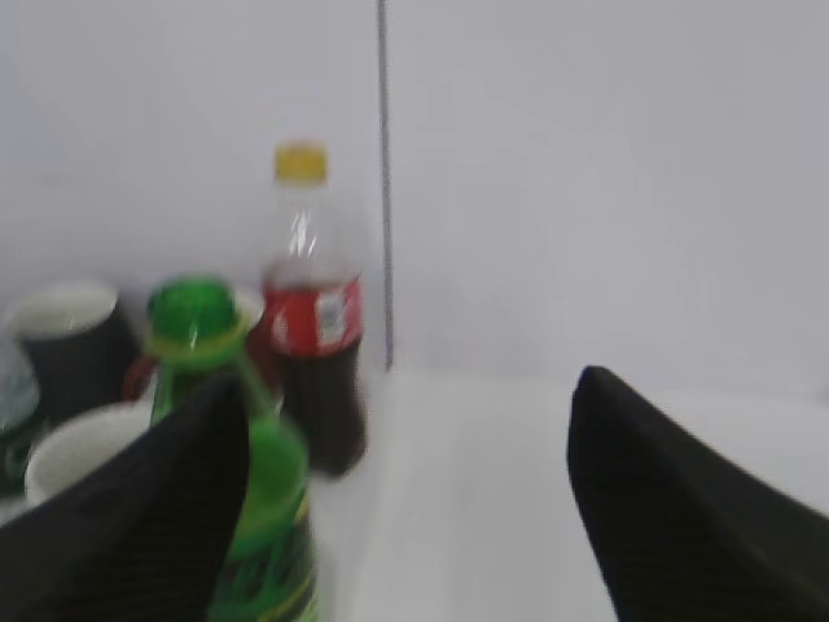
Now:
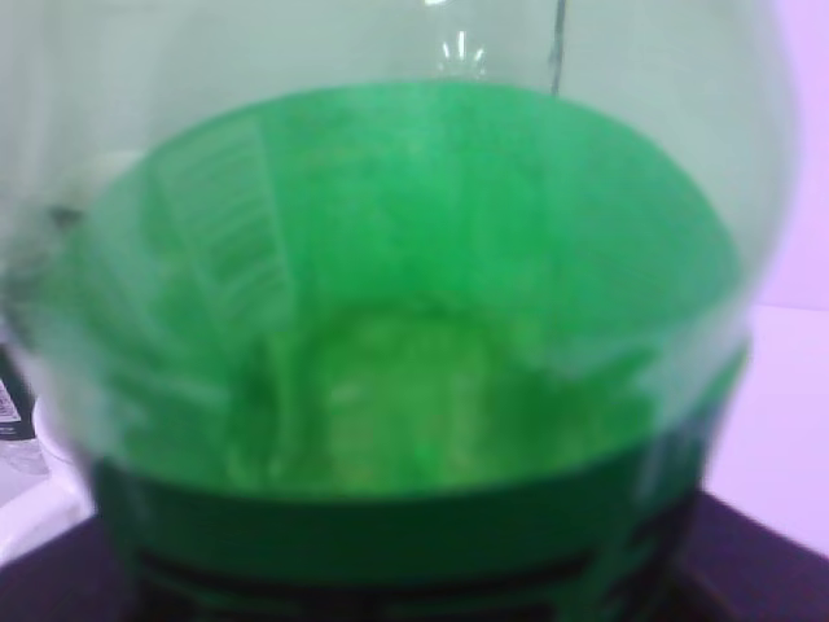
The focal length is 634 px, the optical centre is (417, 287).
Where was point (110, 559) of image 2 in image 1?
on the gripper
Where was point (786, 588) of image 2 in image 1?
on the gripper
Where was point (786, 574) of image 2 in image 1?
on the gripper
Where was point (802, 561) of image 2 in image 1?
on the gripper
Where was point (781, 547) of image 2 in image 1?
on the gripper
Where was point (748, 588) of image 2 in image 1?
on the gripper
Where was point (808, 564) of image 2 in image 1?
on the gripper
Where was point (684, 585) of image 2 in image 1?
on the gripper
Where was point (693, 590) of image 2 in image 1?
on the gripper
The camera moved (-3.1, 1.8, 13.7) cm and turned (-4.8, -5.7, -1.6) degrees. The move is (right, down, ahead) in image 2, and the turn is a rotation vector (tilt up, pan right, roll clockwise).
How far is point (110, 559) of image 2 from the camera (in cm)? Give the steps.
Same point in image 1: it moves with the camera, so can't triangulate
Depth: about 6.7 cm
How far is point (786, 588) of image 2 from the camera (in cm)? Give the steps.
Same point in image 1: it moves with the camera, so can't triangulate
Depth: about 5.7 cm
